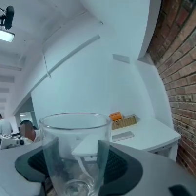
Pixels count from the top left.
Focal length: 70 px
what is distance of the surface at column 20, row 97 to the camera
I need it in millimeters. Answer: ~1596 mm
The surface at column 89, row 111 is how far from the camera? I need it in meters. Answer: ~1.023 m
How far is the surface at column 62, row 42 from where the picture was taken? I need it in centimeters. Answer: ~111.4 cm
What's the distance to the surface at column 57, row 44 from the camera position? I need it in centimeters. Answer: ~114.7 cm
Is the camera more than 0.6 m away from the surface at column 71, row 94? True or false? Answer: True
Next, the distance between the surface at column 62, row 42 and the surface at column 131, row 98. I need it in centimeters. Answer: ~151.7 cm
